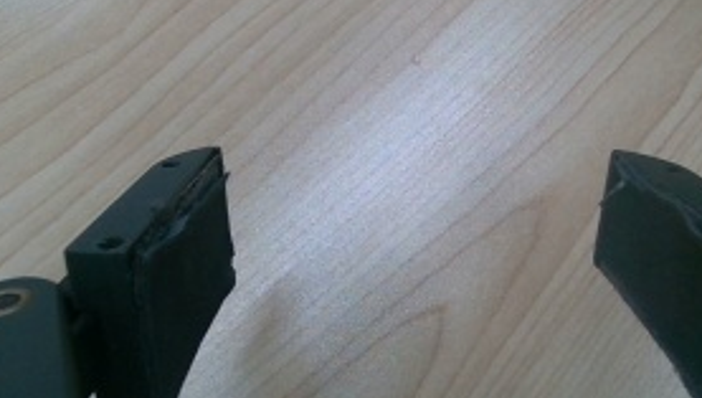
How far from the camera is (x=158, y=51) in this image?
0.535ft

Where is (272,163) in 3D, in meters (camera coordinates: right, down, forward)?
(-0.021, -0.009, 0.148)

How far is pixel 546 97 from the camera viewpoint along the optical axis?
0.156 meters

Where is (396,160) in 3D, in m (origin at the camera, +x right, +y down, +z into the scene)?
(0.013, -0.010, 0.148)

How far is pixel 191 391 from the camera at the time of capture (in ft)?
0.413

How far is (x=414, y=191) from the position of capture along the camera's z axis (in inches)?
5.69

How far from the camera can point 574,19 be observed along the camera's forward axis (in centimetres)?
16.7

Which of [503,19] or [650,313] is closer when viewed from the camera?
[650,313]

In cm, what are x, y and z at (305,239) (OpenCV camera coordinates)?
(-1.1, 1.0, 14.0)

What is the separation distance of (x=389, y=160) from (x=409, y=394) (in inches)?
2.34

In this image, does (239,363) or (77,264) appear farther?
(239,363)

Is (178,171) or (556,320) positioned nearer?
(178,171)

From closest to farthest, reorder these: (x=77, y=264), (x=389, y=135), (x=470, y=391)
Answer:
(x=77, y=264) < (x=470, y=391) < (x=389, y=135)

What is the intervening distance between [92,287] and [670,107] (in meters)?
0.155

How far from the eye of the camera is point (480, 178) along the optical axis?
0.146m

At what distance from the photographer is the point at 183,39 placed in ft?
0.541

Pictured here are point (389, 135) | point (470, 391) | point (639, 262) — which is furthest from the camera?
point (389, 135)

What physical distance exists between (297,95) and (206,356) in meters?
0.074

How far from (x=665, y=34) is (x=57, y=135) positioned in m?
0.181

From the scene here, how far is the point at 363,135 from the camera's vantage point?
0.496 feet

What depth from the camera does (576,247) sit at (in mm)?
138

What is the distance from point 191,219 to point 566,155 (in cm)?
10.5
